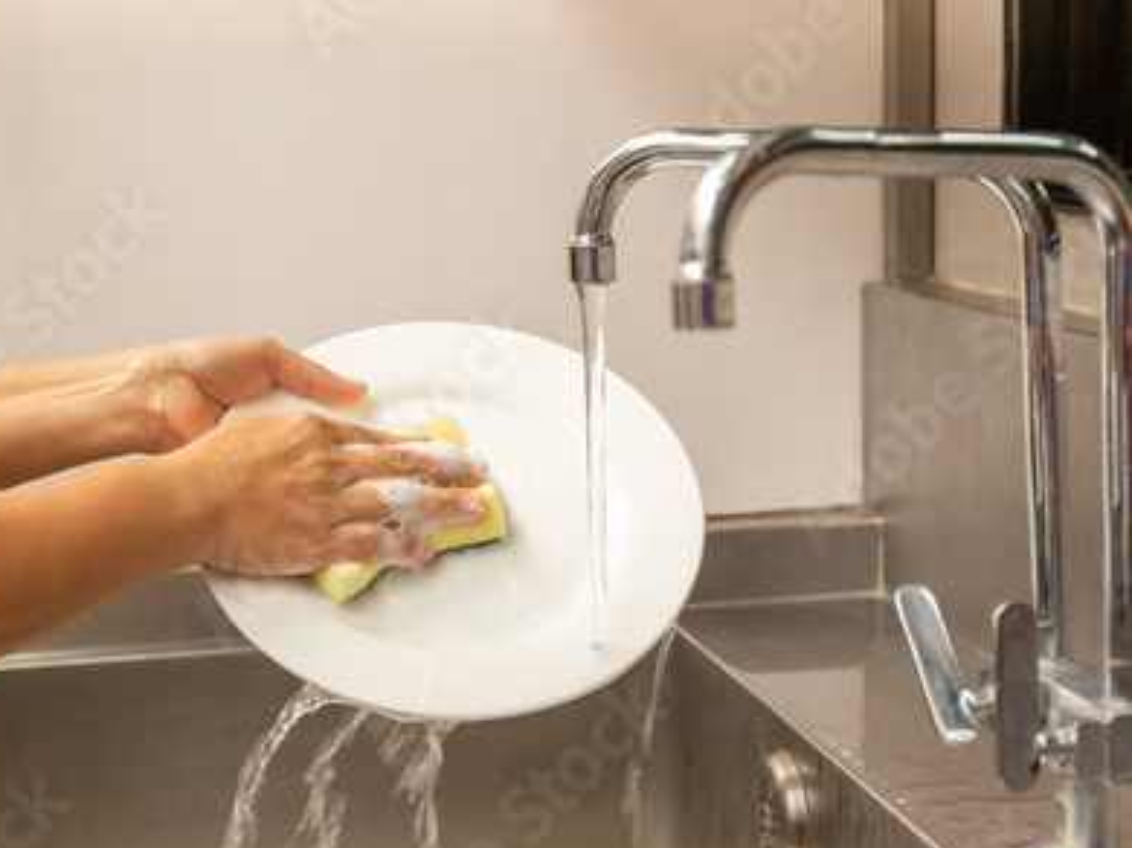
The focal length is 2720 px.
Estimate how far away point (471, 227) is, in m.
1.546
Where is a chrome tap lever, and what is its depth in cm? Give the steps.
Position in the image: (1017, 698)
Endpoints: (1017, 602), (1020, 791)
Size in pixels = √((1020 − 1017)² + (791 − 602)²) = 189 px
Physical size ≈ 7.5 cm
Depth = focal length × physical size / size in pixels = 2720 × 7.5 / 189 = 107.9 cm
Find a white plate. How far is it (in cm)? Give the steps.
Position in the image: (509, 585)
Endpoints: (329, 689), (642, 399)
Size in pixels = √((642 − 329)² + (689 − 399)²) = 427 px
Physical size ≈ 20.6 cm
Depth = focal length × physical size / size in pixels = 2720 × 20.6 / 427 = 131.2 cm
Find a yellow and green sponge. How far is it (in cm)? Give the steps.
Position in the image: (439, 535)
Endpoints: (332, 599), (489, 483)
Size in pixels = √((489 − 332)² + (599 − 483)²) = 195 px
Physical size ≈ 9.2 cm
Depth = focal length × physical size / size in pixels = 2720 × 9.2 / 195 = 128.3 cm
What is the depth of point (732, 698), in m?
1.424
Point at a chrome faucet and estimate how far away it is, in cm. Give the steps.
Position in the image: (1034, 318)
Endpoints: (610, 155), (1057, 428)
Size in pixels = √((1057 − 610)² + (428 − 155)²) = 524 px
Physical size ≈ 21.0 cm
Depth = focal length × physical size / size in pixels = 2720 × 21.0 / 524 = 109.0 cm
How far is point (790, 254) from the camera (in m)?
1.575
